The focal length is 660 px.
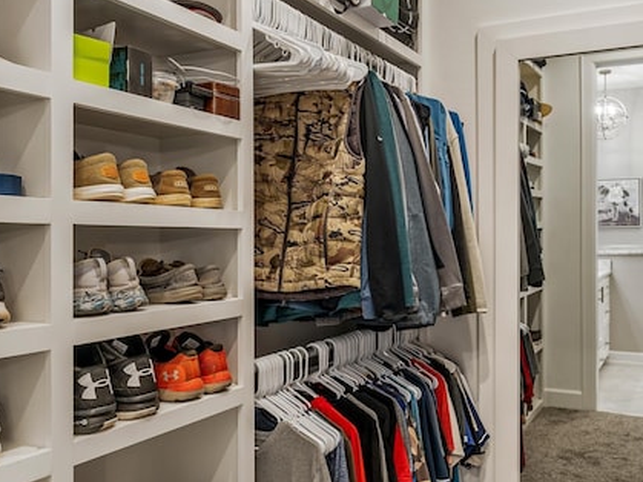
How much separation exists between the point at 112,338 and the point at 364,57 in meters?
1.31

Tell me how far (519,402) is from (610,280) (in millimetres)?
599

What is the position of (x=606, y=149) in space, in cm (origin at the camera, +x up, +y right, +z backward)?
(34, 106, -237)

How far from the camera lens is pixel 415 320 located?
6.04 ft

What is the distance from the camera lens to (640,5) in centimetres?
229

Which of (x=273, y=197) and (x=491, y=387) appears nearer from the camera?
(x=273, y=197)

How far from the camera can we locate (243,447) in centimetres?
175

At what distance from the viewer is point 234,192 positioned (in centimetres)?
176

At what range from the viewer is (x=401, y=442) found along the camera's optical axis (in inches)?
78.5

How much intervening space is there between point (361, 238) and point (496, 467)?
1.36 m

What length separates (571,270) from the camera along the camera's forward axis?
8.07 feet

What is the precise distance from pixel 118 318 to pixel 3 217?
32cm

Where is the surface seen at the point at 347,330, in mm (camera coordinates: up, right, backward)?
(-360, 107, -2655)

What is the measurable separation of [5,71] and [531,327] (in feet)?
6.66

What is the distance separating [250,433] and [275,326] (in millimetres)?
579

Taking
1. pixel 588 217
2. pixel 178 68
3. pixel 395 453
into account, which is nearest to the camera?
pixel 178 68

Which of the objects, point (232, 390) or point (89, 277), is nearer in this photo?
point (89, 277)

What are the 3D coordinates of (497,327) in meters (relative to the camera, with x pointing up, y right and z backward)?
(-0.35, 0.71, -2.59)

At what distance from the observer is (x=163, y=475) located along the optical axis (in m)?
1.86

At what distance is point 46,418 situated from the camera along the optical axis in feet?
4.24

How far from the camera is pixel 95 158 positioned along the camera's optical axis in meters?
1.43

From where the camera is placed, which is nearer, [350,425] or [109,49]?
[109,49]

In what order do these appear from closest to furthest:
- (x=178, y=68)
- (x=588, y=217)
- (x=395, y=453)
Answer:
(x=178, y=68) → (x=395, y=453) → (x=588, y=217)
